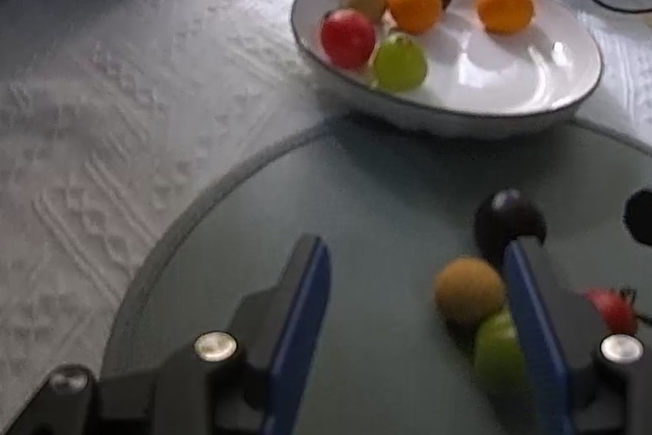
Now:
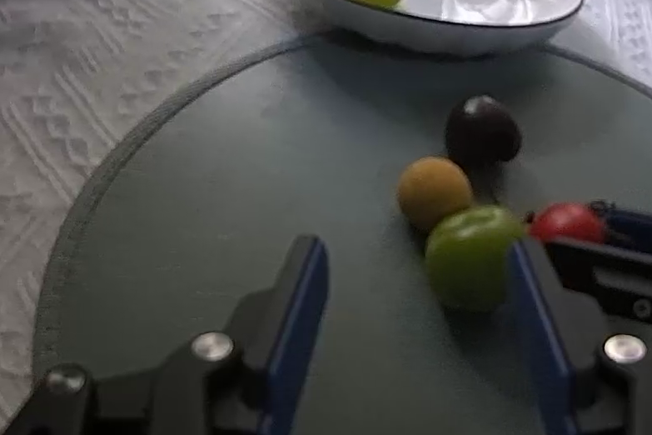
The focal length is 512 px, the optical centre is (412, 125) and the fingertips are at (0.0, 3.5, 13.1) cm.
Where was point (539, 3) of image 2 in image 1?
[559, 80]
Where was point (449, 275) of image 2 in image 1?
[491, 366]
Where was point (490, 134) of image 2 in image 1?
[517, 227]
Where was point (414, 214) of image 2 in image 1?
[450, 314]
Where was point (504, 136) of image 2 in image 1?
[530, 227]
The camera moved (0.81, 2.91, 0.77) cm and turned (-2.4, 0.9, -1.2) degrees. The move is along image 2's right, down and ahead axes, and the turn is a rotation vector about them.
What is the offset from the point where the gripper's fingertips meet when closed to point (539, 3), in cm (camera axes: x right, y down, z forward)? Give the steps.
In image 1: (559, 80)
Lens distortion: too large to triangulate
Depth: about 28.6 cm
Right of the camera: about 7.4 cm
Down from the camera: about -7.1 cm
Offset = (right, down, depth) - fingertips = (7.4, -7.1, 28.6) - (0.0, 3.5, 13.1) = (7.4, -10.6, 15.5) cm
Between the fingers? no
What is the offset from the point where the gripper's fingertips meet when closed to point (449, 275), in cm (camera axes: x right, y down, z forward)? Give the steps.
In image 1: (491, 366)
Lens distortion: too large to triangulate
Depth: about 13.9 cm
Right of the camera = (x - centre x) * depth / focal length = (449 - 412) * 13.9 / 512 = 1.0 cm
Down from the camera = (y - centre y) * depth / focal length = (275 - 125) * 13.9 / 512 = 4.1 cm
Offset = (right, down, depth) - fingertips = (1.0, 4.1, 13.9) - (0.0, 3.5, 13.1) = (1.0, 0.6, 0.8) cm
Between the fingers? maybe
